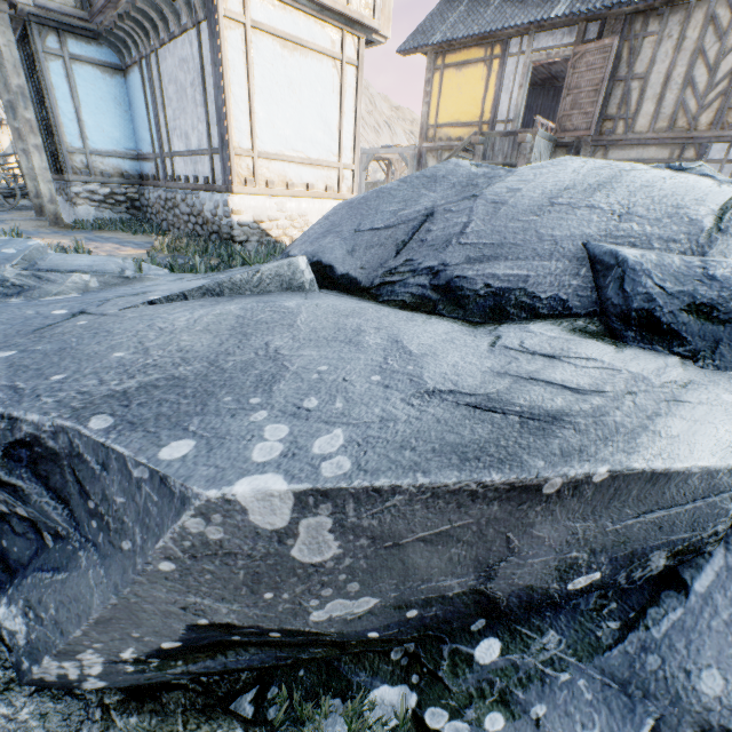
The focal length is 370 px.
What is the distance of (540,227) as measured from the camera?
3.43m

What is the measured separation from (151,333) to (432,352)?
1782 millimetres

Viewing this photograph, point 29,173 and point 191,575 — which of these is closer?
point 191,575

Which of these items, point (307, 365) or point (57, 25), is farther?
point (57, 25)

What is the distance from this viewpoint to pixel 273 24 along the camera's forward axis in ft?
19.6

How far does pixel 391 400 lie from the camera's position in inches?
79.7

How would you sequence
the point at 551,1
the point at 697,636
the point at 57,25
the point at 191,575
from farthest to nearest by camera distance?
the point at 551,1 → the point at 57,25 → the point at 697,636 → the point at 191,575

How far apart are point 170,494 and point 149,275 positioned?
3.34 m

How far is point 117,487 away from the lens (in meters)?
1.58

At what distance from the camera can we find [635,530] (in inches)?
78.8

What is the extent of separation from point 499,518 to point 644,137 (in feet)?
42.0

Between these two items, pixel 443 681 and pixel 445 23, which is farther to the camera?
pixel 445 23

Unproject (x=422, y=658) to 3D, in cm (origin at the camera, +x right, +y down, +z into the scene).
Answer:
(38, 198, 247)

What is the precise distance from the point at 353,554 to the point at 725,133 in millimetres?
13253

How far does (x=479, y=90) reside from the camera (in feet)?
40.4

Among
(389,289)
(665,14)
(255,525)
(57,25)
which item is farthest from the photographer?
(665,14)

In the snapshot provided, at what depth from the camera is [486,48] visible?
38.8ft

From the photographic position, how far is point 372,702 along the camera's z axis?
2504 millimetres

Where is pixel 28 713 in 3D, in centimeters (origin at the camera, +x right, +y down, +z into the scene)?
(-192, 197, 208)

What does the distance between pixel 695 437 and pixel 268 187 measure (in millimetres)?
7046

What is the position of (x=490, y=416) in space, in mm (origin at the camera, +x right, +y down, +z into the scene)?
(664, 272, 1958)

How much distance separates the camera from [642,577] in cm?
228

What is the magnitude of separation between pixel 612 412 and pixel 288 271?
264 cm
